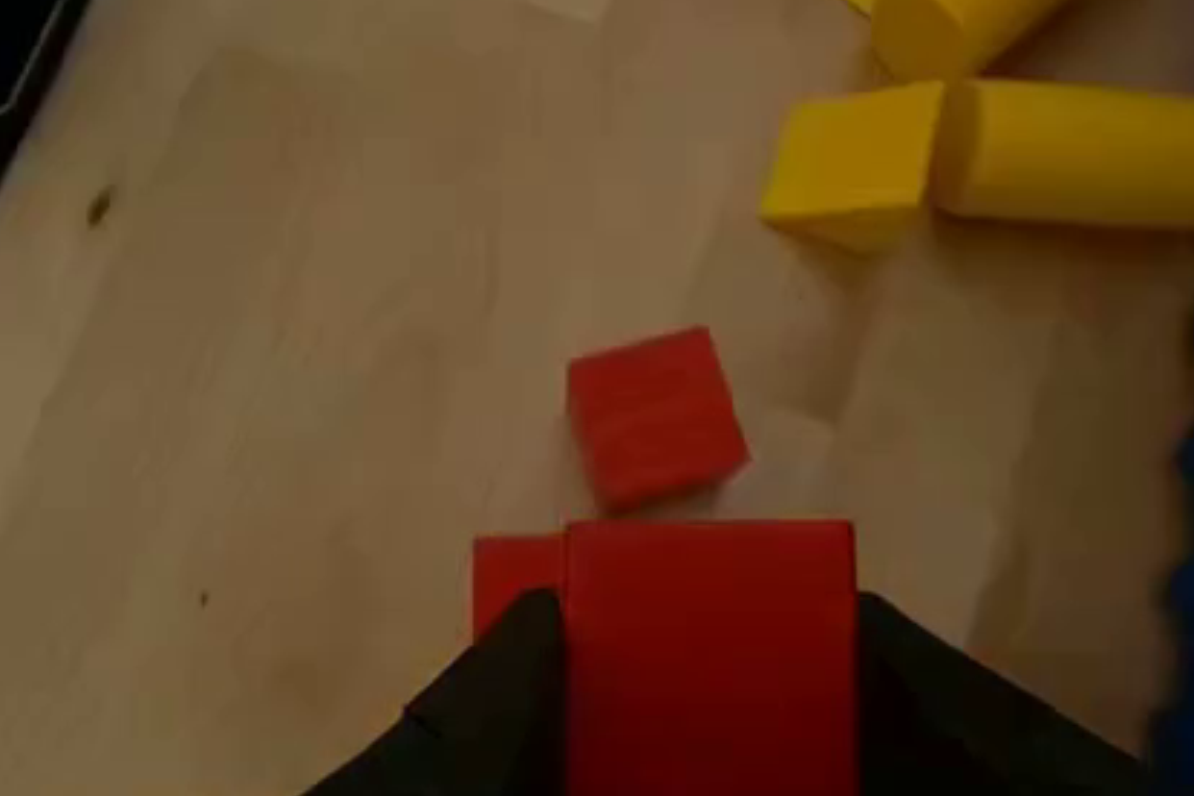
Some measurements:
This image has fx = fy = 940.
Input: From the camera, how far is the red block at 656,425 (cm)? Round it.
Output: 19 centimeters
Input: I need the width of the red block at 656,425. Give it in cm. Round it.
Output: 3 centimeters
